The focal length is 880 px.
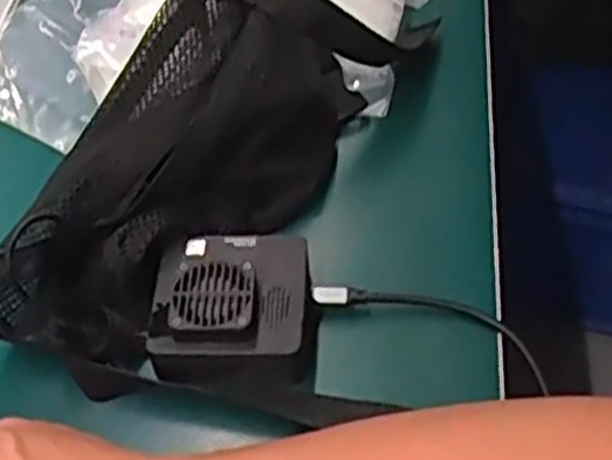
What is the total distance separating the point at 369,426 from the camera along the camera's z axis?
37.6 centimetres

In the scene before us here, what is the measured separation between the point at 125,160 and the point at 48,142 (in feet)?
0.404

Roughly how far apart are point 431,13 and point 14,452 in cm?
37.1

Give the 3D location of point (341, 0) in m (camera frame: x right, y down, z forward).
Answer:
(0.023, -0.152, 0.578)

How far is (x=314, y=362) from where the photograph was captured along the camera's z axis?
0.449 meters

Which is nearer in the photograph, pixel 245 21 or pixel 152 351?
pixel 152 351

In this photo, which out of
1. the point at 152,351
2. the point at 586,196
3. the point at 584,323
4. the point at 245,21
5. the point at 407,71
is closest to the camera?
the point at 152,351

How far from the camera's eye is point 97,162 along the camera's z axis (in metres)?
0.443

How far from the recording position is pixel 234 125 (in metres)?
0.479

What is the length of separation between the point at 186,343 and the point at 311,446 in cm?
9.5

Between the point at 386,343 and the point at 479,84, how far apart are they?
7.01 inches

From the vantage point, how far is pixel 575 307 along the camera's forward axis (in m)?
1.160

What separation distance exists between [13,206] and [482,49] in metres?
0.303

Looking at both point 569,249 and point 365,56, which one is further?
point 569,249

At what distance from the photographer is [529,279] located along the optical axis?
113.8cm

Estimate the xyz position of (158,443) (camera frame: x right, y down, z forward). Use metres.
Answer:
(-0.074, 0.107, 0.447)

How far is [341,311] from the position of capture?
0.465 metres

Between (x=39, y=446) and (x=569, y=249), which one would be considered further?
(x=569, y=249)

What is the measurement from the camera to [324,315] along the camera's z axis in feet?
1.521

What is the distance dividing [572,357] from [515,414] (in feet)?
2.981

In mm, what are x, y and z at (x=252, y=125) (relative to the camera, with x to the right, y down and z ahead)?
(-30, -58, 486)

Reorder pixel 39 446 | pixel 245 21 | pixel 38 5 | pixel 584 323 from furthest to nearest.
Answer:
pixel 584 323
pixel 38 5
pixel 245 21
pixel 39 446

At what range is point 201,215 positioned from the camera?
1.537ft
